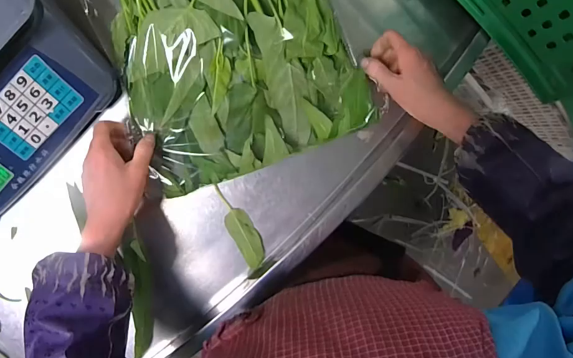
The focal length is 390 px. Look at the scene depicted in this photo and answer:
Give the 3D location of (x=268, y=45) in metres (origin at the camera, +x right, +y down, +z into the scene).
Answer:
(-0.017, -0.139, 0.387)

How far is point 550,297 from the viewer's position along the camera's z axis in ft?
0.918

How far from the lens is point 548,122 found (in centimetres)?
88.2

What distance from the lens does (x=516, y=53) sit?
0.426m

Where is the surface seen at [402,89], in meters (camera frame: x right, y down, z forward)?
(0.125, -0.090, 0.386)

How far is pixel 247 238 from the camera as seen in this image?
455mm

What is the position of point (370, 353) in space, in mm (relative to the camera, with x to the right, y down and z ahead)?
(59, 115, 233)

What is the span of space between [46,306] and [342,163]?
364 mm

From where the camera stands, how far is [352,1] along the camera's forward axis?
2.119 ft

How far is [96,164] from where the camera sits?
1.164ft

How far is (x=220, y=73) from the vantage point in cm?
38.8

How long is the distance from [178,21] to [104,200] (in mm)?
200

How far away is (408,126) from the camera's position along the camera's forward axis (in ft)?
1.496

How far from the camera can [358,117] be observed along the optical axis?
1.394 ft

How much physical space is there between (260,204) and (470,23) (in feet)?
1.220

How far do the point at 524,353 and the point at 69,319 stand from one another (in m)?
0.361
